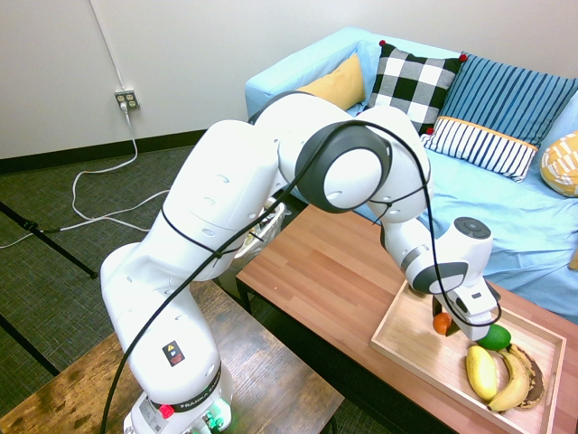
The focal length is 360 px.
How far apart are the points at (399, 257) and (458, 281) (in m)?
0.114
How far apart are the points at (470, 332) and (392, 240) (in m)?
0.257
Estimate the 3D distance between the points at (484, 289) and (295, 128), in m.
0.563
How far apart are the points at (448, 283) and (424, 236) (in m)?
0.100
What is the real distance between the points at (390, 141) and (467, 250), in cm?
33.3
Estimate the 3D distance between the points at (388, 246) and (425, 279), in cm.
11.1
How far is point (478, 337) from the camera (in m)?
0.744
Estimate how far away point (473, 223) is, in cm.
67.8
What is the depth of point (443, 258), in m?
0.663
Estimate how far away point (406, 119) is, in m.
0.464
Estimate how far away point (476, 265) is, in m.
0.688
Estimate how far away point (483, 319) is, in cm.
72.4
